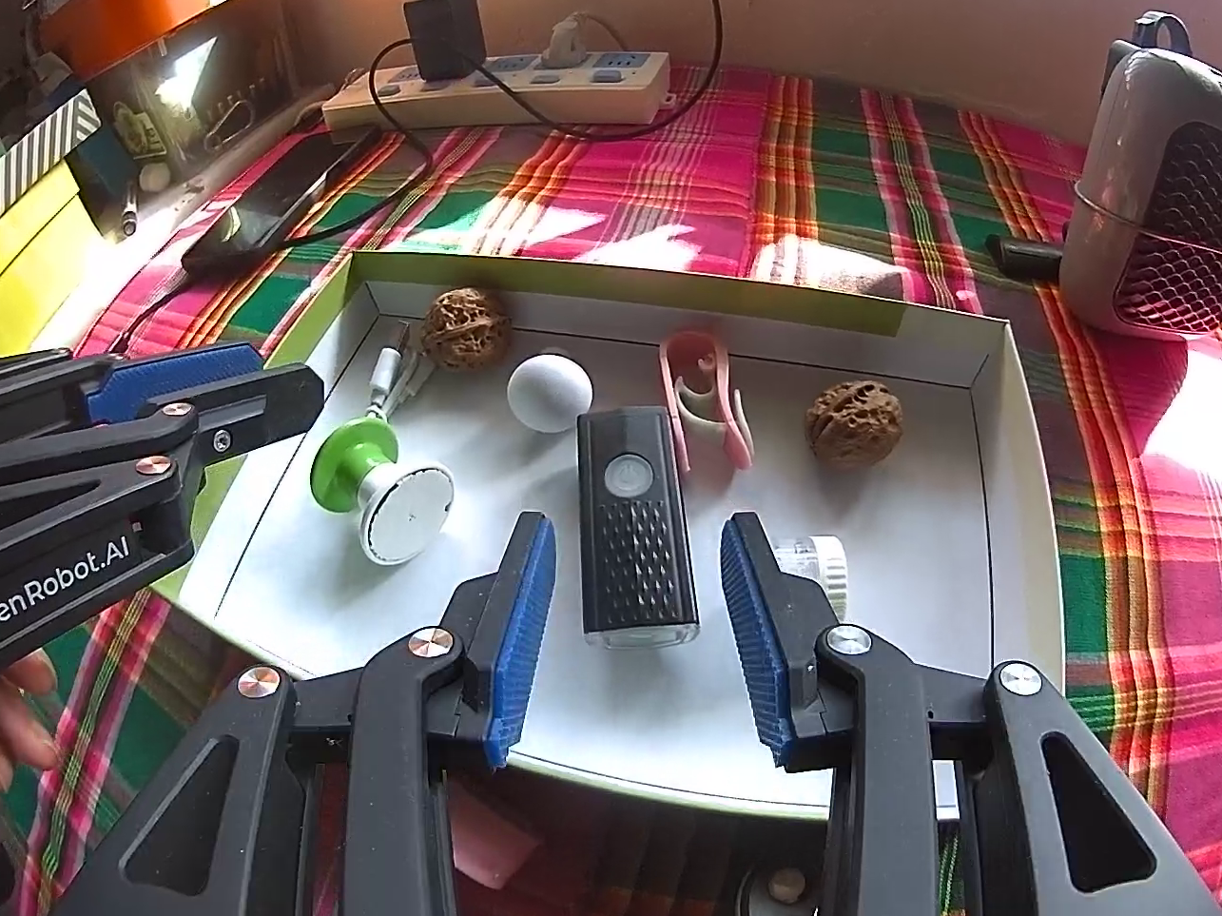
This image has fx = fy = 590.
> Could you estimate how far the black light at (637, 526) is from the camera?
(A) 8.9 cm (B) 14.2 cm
B
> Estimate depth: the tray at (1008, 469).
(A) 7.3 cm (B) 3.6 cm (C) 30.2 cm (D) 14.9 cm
D
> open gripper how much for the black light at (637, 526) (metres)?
0.026 m
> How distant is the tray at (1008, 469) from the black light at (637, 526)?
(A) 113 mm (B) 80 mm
A
